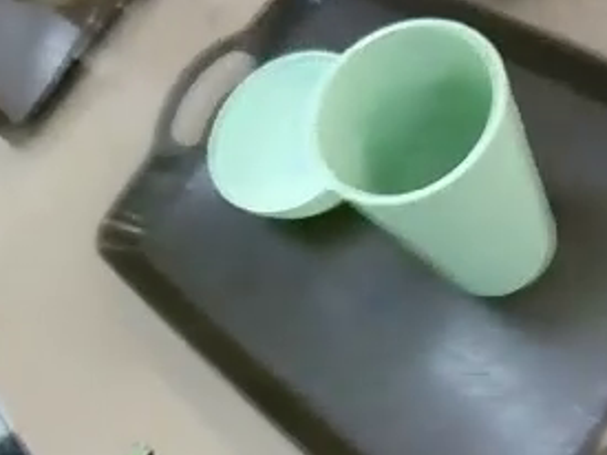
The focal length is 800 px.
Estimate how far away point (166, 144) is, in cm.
58.6
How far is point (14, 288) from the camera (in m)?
0.628
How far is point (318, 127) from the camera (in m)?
0.349
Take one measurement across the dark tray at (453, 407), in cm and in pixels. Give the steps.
Real size ≈ 28.8 cm
Opposite edges: (275, 421), (563, 44)
Apparent size = √((563 - 275)² + (421 - 44)²) = 474 px
